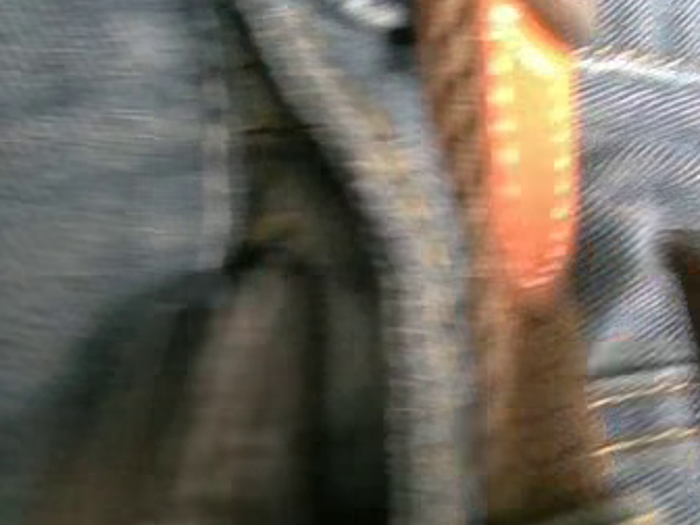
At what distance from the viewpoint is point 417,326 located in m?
0.093

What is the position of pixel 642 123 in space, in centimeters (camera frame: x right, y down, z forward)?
(4.5, -2.1, 12.2)

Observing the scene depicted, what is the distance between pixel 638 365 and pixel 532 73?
43mm

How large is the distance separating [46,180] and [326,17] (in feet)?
0.126

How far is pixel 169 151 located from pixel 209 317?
22 mm

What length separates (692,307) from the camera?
8.6 cm

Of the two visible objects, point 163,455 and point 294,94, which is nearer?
point 163,455

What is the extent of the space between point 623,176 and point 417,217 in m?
0.040

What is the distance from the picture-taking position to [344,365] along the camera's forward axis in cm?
9.4

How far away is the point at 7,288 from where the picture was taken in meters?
0.086

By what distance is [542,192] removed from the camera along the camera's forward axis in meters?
0.098

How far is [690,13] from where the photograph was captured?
132 mm

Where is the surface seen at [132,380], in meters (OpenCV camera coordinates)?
(-0.019, 0.011, 0.076)

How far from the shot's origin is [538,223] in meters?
0.098

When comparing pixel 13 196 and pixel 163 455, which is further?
pixel 13 196

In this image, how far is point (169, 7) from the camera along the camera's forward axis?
9.5 centimetres

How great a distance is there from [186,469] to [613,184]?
76mm

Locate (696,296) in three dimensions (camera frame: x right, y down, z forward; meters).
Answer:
(0.038, 0.004, 0.086)

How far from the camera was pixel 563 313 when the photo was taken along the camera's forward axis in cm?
9.8

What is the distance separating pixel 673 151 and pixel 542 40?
0.134 feet
